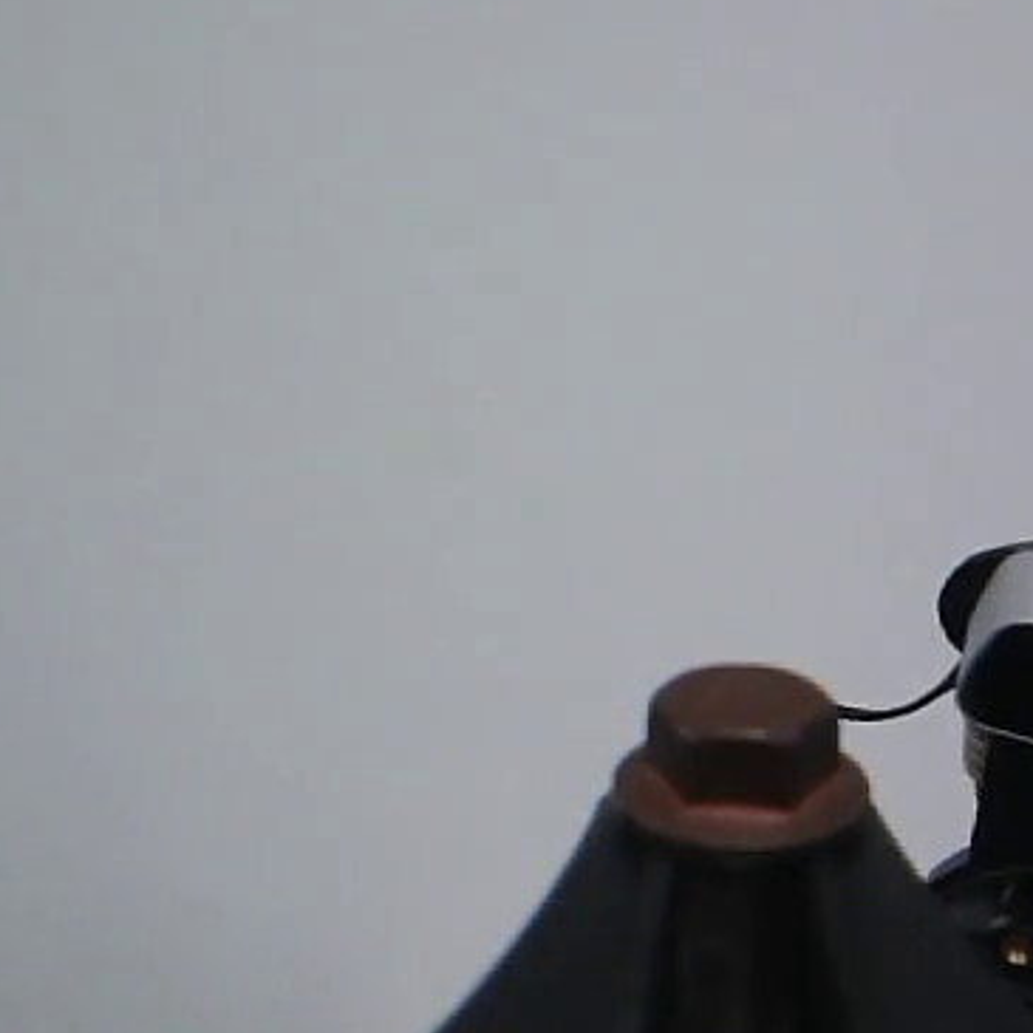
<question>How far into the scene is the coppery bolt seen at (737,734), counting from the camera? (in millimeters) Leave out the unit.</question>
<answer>107</answer>
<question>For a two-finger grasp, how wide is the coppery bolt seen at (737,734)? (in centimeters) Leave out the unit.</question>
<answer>1.5</answer>
